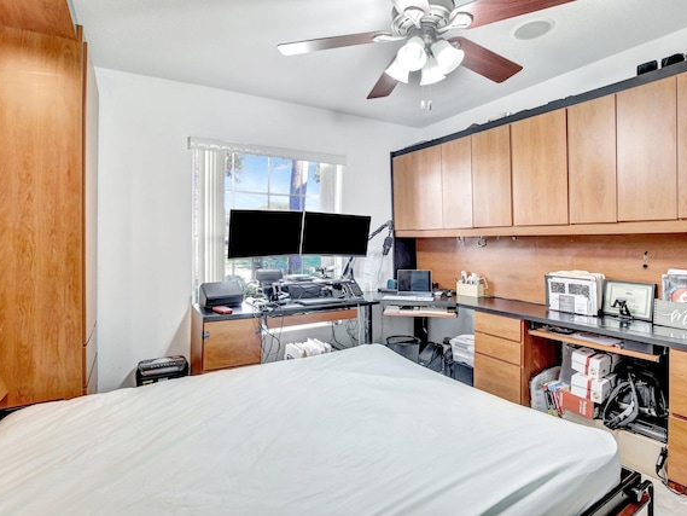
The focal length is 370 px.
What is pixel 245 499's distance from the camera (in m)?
0.97

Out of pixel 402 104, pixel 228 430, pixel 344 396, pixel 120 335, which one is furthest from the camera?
pixel 402 104

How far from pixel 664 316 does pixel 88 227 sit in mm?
3367

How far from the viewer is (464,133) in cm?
322

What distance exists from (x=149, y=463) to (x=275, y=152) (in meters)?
2.66

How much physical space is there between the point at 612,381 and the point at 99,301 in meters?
3.45

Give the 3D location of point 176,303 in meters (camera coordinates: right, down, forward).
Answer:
(-1.33, 0.37, 2.92)

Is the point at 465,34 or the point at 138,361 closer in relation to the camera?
the point at 465,34

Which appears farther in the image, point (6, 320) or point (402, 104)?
point (402, 104)

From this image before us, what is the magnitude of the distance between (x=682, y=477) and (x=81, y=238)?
10.8 ft

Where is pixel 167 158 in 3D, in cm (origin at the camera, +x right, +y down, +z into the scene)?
(-138, -78, 286)

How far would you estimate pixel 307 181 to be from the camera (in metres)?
3.58

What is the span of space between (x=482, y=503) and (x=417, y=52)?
6.00 ft

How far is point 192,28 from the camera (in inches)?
85.2

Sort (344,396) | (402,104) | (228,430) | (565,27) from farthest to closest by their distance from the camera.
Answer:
1. (402,104)
2. (565,27)
3. (344,396)
4. (228,430)

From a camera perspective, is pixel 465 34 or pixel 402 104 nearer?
pixel 465 34

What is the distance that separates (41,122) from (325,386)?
6.28 feet

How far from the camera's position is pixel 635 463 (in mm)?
2111

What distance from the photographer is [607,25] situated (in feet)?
7.22

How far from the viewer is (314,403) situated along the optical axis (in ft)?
4.92

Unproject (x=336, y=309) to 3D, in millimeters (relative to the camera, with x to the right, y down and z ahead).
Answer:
(-62, 427, 3036)

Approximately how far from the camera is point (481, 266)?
3.46 m

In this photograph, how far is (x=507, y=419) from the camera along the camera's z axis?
54.2 inches
